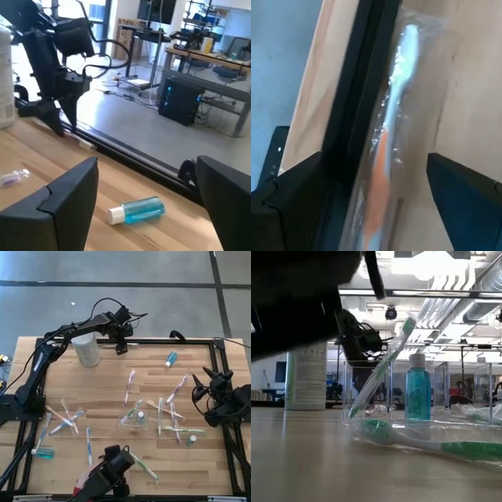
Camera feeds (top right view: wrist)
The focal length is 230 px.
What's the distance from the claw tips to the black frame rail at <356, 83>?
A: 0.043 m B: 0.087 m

A

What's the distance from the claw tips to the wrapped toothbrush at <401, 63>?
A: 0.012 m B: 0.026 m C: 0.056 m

C

